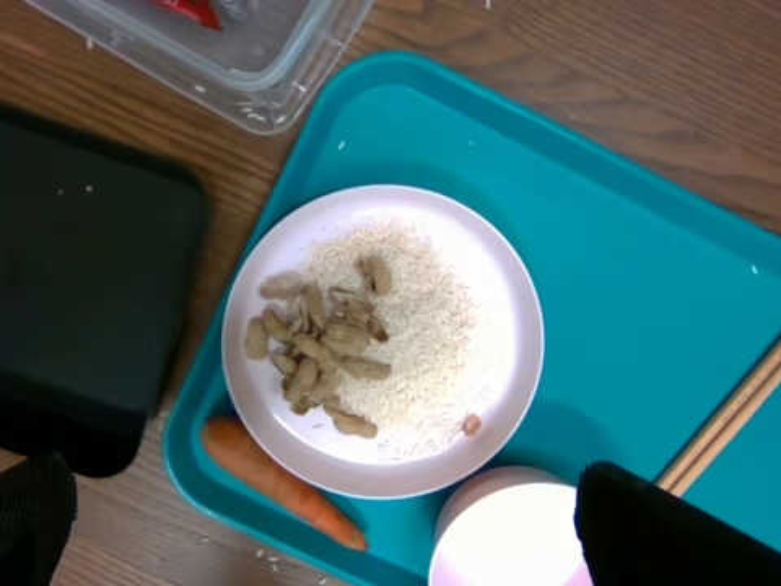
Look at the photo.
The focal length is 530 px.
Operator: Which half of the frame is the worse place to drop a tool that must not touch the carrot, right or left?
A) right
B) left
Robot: B
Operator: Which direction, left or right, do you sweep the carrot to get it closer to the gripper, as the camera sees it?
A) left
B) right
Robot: B
